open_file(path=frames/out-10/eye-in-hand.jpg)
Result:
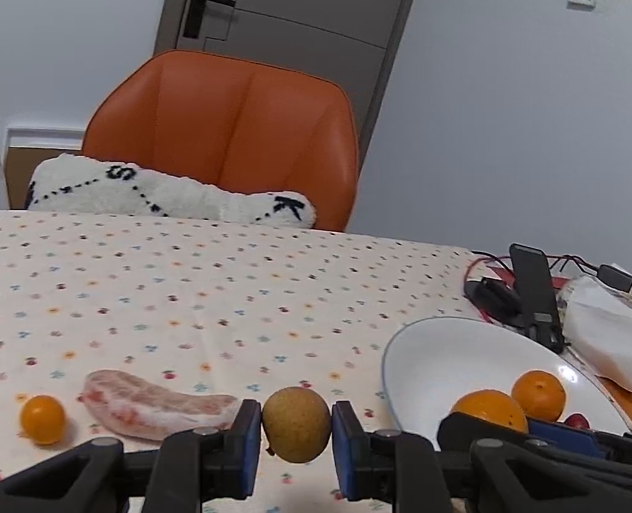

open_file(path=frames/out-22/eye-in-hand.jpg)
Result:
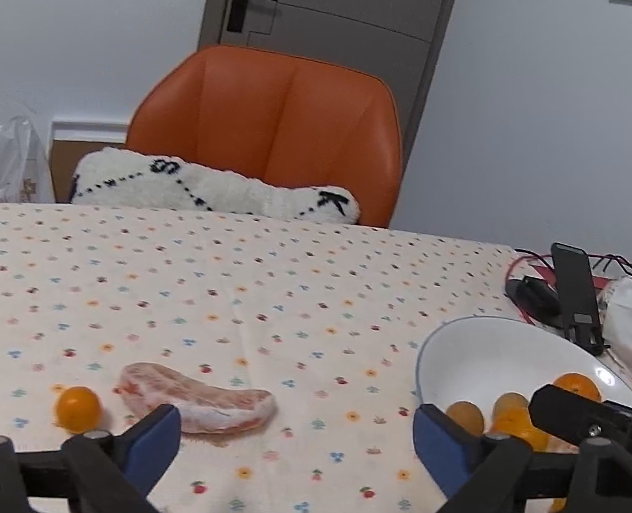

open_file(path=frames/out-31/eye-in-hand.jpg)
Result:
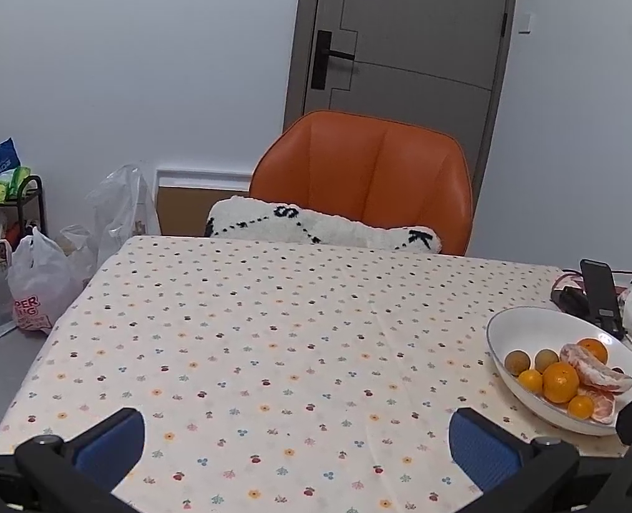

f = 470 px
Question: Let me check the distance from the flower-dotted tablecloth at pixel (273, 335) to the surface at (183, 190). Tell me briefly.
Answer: 1.438 m

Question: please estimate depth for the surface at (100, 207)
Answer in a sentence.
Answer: The camera is 1.540 m from the surface at (100, 207).

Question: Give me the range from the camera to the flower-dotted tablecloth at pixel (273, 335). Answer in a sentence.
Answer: Its depth is about 0.458 m.

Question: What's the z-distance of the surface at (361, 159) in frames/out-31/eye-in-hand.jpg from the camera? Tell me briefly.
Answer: Depth: 1.020 m.

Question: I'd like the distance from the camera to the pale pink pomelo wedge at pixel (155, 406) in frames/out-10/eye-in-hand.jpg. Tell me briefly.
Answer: Close to 0.218 m.

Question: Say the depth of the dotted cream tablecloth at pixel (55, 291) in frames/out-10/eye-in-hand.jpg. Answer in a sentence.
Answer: It's 0.311 m away.

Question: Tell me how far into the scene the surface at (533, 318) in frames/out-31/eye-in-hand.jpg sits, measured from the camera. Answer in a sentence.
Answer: Its depth is about 0.494 m.

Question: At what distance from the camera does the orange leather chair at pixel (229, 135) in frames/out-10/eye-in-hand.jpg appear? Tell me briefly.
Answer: About 0.805 m from the camera.

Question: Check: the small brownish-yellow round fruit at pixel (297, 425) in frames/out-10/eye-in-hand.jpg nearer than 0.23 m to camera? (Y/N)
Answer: Y

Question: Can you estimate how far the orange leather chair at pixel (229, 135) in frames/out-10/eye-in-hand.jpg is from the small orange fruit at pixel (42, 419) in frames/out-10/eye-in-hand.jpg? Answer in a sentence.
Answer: I'd say 0.684 m.

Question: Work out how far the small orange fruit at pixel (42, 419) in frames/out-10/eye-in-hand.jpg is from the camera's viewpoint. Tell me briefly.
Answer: About 0.189 m from the camera.

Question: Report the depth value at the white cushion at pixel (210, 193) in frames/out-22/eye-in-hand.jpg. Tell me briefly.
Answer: About 0.715 m from the camera.

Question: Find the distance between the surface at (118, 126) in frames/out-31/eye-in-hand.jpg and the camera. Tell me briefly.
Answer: Estimated at 1.703 m.

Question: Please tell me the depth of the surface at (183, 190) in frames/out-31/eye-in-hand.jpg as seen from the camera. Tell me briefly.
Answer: Looks like 1.770 m.

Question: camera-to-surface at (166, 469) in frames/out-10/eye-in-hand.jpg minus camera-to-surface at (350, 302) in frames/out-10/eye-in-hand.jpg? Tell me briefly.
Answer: Something like -0.333 m.

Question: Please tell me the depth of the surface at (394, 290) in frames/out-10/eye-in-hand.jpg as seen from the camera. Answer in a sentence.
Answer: The camera is 0.458 m from the surface at (394, 290) in frames/out-10/eye-in-hand.jpg.

